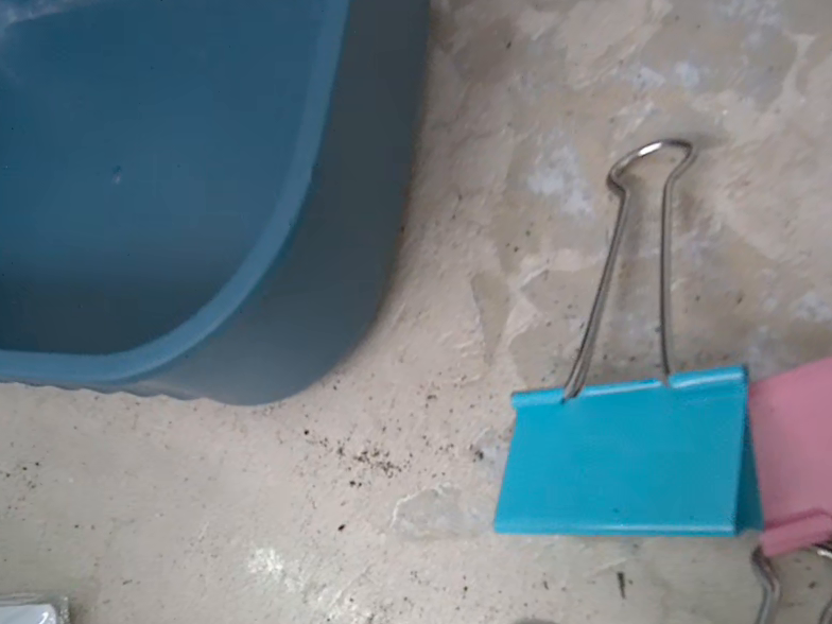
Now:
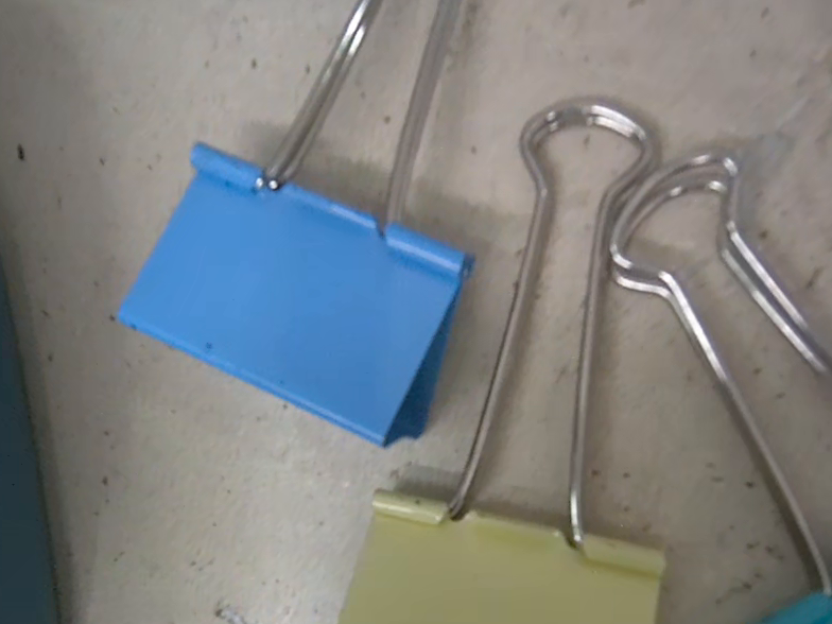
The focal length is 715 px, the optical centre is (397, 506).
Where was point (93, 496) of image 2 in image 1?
out of view
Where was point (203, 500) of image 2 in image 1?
out of view
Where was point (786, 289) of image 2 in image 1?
out of view
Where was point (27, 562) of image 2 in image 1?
out of view
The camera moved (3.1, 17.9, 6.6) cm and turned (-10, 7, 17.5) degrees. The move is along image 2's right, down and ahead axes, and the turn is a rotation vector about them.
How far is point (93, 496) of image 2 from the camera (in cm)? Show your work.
Same point in image 1: out of view, so can't triangulate
Depth ≈ 15.4 cm
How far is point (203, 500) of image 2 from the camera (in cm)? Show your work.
Same point in image 1: out of view, so can't triangulate
Depth ≈ 14.7 cm
